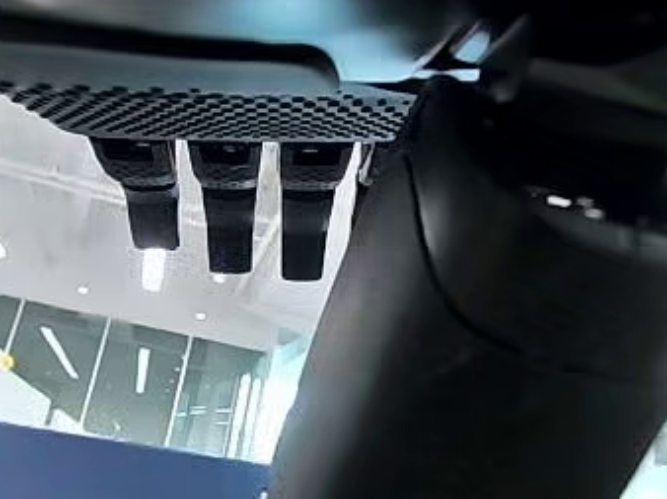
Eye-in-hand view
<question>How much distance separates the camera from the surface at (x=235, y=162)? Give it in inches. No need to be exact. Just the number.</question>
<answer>5</answer>
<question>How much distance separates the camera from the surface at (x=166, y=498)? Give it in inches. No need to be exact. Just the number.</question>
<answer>5</answer>
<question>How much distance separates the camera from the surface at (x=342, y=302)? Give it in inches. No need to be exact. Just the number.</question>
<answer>3</answer>
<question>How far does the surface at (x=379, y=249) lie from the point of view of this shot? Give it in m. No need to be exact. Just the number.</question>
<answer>0.06</answer>
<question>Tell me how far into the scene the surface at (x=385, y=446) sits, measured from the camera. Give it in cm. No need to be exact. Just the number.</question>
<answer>6</answer>
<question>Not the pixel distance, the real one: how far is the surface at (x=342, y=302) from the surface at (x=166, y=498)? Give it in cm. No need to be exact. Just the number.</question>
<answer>10</answer>
